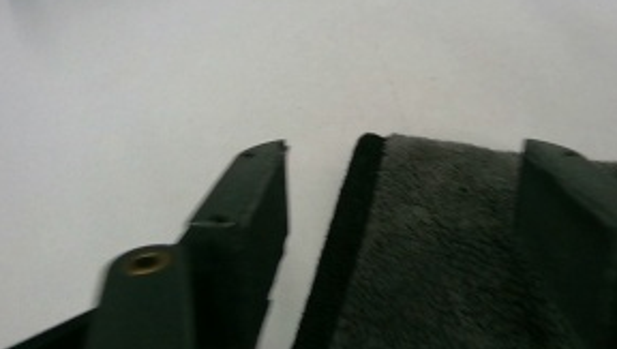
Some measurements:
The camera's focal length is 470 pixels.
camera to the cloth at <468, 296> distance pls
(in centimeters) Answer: About 12.5 cm.
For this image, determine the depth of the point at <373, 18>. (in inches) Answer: About 7.5 in.
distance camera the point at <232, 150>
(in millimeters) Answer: About 178 mm.
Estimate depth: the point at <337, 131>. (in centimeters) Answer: About 17.0 cm.
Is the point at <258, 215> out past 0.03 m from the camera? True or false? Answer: True.
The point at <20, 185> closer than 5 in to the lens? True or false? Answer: False.
